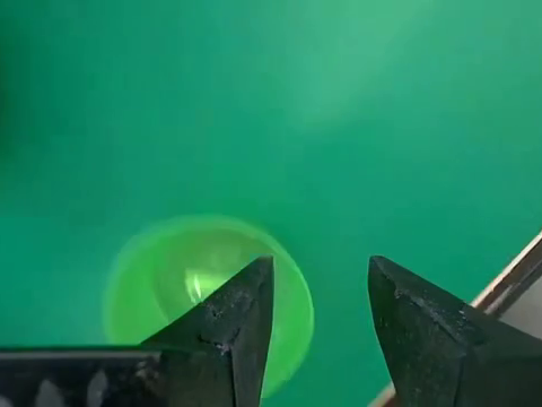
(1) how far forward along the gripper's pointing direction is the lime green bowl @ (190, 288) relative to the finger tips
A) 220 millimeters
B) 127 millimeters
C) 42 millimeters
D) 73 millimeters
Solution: B
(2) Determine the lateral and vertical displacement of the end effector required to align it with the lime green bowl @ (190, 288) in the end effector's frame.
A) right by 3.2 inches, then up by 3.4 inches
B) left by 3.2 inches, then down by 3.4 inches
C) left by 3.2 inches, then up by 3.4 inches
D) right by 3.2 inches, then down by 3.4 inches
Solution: B
